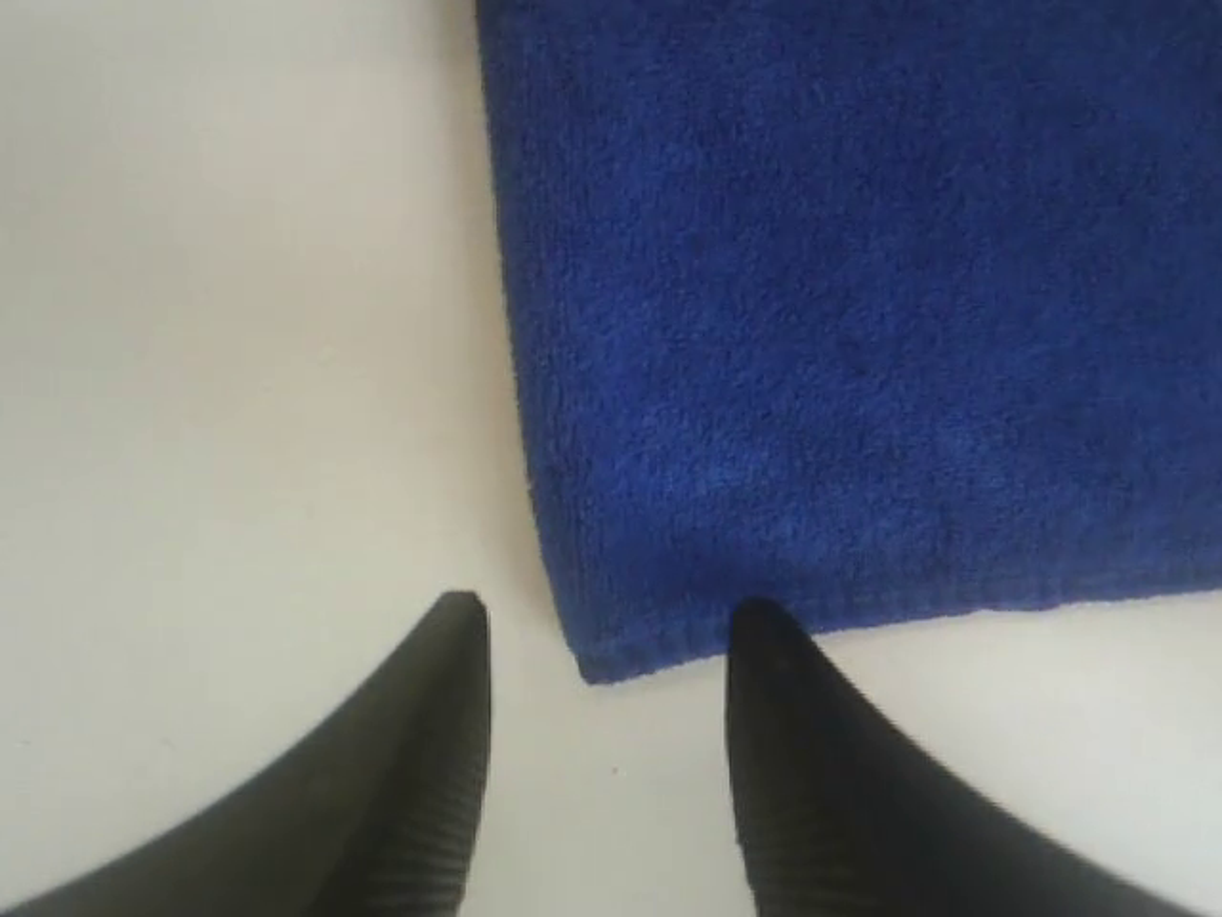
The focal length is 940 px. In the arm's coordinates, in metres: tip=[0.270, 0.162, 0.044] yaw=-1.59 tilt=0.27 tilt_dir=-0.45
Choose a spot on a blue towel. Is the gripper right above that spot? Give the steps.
Blue towel: pixel (863, 268)
Going straight down, the gripper lands at: (583, 604)
Gap right in the image ~ 0.046 m
Gap up in the image ~ 0.053 m
Image right, in the arm's axes = (cos(yaw), sin(yaw)) = (cos(-1.59), sin(-1.59)) = (-0.019, -1.000)
Image up, in the arm's axes = (-sin(yaw), cos(yaw)) = (1.000, -0.019)
Move = gap right * image right + gap up * image up = 0.046 * (-0.019, -1.000) + 0.053 * (1.000, -0.019) = (0.052, -0.047) m
Target = tip + move = (0.270, 0.162) + (0.052, -0.047) = (0.322, 0.115) m
Length of the move = sqrt(0.052**2 + (-0.047)**2) = 0.070 m
Lined up (within 0.02 m)? 0.070 >= 0.02, so no
